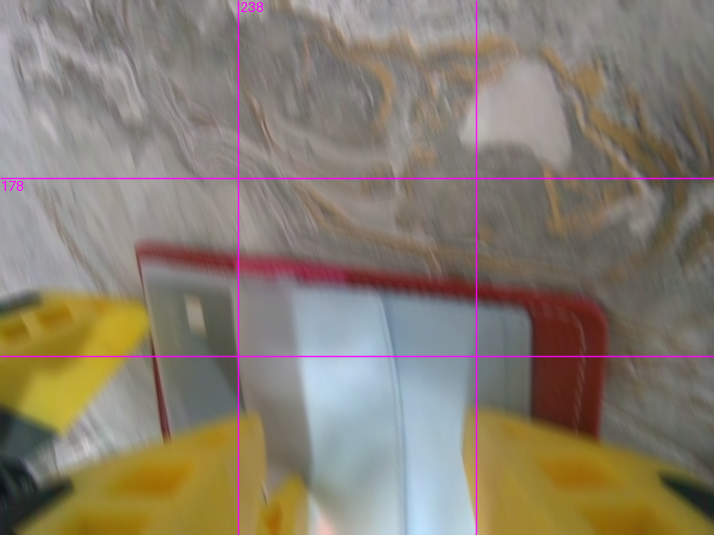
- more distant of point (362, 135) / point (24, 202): point (24, 202)
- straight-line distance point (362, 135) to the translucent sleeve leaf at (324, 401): 7.2 cm
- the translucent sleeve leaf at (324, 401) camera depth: 12.1 cm
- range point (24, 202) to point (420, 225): 22.7 cm
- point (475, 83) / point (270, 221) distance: 6.7 cm
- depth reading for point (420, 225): 9.9 cm
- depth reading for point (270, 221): 12.6 cm
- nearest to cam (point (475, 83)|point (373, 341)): point (475, 83)
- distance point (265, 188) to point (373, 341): 5.3 cm
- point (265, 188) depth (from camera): 12.4 cm
